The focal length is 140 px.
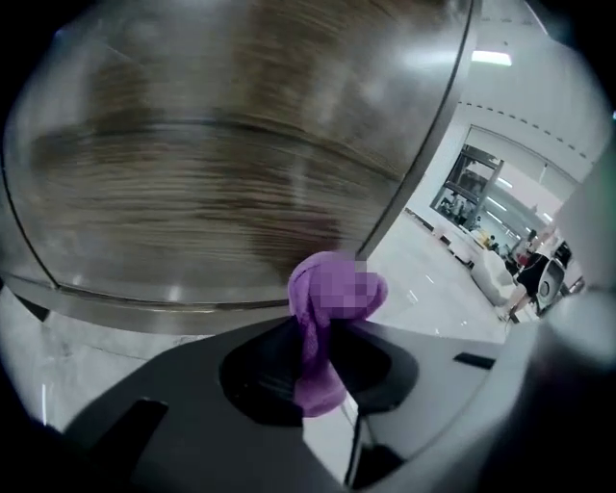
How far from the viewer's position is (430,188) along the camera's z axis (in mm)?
2570

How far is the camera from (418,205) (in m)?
2.800

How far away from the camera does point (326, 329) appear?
0.090 meters

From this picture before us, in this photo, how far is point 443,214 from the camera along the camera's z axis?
98.44 inches

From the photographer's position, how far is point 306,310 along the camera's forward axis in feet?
0.309

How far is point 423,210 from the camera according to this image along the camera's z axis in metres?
2.755

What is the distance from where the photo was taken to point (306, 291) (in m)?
0.097
